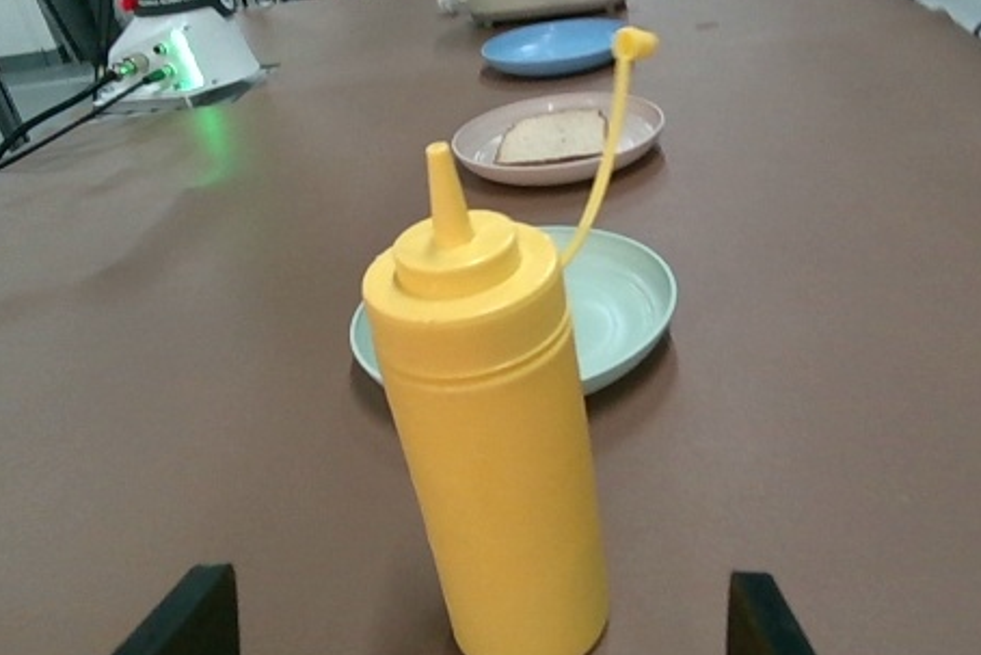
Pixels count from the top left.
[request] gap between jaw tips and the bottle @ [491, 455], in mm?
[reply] 92 millimeters in a straight line.
